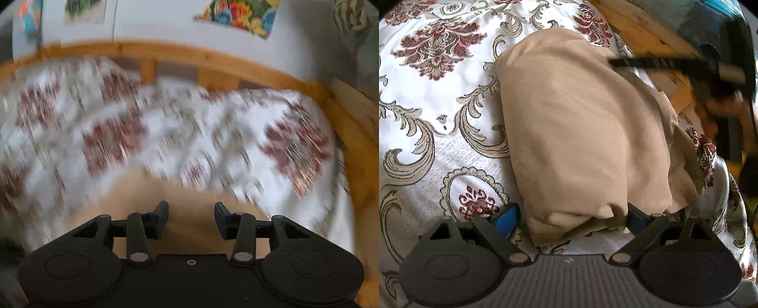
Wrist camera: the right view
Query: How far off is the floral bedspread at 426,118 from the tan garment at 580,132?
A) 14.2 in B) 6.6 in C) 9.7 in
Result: B
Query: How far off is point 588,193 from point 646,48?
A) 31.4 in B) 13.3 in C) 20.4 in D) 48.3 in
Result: C
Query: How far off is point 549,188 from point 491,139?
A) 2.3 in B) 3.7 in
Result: B
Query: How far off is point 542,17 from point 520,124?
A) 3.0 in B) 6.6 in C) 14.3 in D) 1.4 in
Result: C
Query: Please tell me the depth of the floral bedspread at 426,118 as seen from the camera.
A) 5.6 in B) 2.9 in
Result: A
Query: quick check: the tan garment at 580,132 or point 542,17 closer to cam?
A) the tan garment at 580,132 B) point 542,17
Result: A
